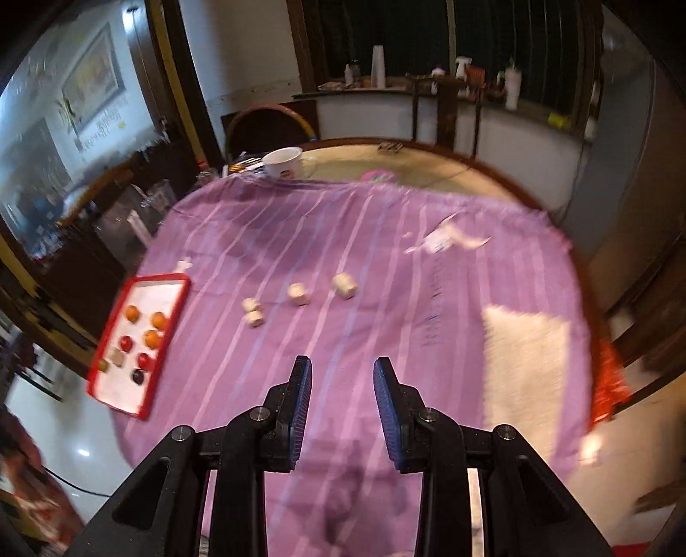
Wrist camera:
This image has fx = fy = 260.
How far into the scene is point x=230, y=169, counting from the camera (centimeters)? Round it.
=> 80 cm
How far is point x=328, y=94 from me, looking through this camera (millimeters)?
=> 1288 mm
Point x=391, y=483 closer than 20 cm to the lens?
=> No
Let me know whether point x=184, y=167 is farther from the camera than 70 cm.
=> Yes
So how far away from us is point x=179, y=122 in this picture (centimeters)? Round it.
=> 119 cm
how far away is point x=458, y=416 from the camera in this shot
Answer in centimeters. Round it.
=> 29 cm
